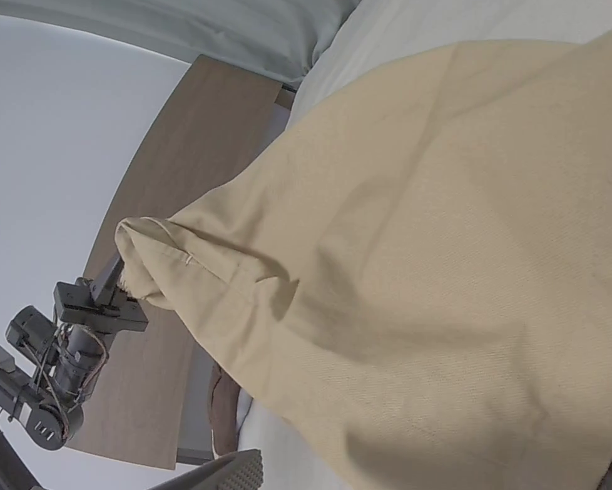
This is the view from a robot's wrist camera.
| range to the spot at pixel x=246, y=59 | 135.5 centimetres. |
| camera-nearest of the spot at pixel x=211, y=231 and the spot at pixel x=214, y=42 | The spot at pixel x=211, y=231. |
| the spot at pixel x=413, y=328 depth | 9.9 centimetres. |
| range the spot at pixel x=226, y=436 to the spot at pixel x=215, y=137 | 103.9 centimetres. |
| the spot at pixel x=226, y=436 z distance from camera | 54.7 centimetres. |
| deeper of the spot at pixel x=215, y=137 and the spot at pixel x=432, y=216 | The spot at pixel x=215, y=137. |
